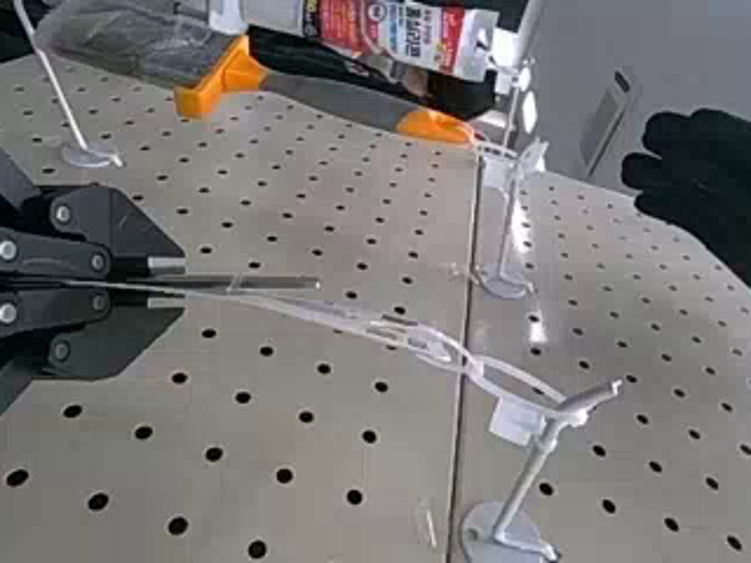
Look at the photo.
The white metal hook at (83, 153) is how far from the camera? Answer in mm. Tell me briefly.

Close to 326 mm.

